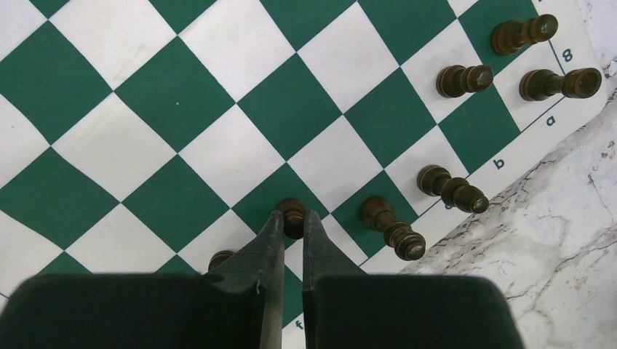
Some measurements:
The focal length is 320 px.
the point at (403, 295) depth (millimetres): 33
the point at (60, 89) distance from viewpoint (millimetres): 135
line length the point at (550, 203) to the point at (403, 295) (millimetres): 212
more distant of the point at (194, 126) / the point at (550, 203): point at (550, 203)
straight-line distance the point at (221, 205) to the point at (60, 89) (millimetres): 86
